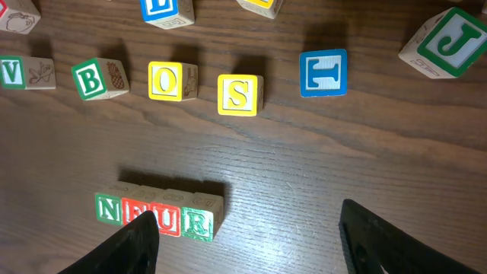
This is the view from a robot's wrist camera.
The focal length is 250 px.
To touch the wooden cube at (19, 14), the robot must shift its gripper 208 mm to the left, 79 mm up and 181 mm forward.
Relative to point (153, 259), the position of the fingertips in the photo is higher.
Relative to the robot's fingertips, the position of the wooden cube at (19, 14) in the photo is higher.
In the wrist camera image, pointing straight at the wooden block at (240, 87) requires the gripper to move up.
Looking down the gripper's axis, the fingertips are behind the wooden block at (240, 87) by 107 mm.
